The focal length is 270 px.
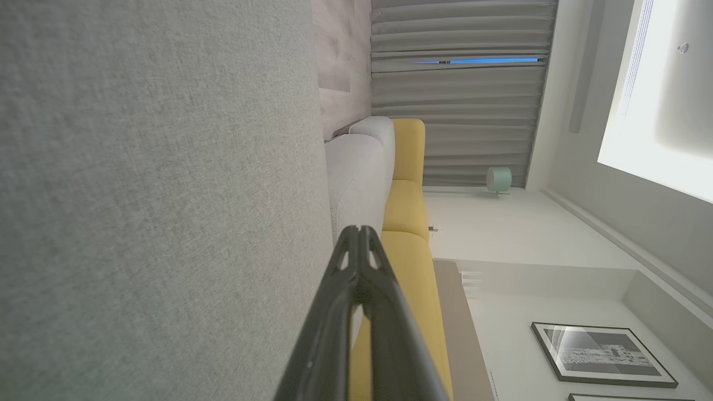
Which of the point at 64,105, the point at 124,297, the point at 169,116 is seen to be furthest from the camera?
the point at 169,116

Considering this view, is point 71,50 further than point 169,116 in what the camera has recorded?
No

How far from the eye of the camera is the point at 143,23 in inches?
5.90

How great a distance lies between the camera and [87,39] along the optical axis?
118mm

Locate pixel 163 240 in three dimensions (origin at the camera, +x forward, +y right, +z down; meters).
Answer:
(0.164, -0.119, 0.018)

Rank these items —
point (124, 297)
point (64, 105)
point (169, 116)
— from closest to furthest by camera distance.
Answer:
1. point (64, 105)
2. point (124, 297)
3. point (169, 116)

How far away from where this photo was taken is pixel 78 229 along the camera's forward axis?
0.12m

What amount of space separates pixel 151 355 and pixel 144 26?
0.631ft

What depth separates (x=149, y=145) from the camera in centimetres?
15.4

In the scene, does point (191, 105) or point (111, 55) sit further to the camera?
point (191, 105)

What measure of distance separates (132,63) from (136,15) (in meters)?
0.03

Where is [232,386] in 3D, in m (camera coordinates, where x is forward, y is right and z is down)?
(0.235, -0.110, 0.154)

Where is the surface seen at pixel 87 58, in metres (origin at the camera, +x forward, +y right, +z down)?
(0.118, -0.125, -0.072)

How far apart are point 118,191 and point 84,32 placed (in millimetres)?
75

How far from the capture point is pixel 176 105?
0.574 ft

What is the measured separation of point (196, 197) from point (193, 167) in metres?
0.02

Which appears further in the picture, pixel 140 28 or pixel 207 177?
pixel 207 177

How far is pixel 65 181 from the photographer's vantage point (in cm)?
11.0

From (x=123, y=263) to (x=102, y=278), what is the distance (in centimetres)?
1.2

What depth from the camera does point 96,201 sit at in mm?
124

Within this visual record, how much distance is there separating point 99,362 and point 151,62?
164mm

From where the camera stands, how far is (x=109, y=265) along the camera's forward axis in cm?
13.0

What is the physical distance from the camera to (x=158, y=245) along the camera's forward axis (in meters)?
0.16
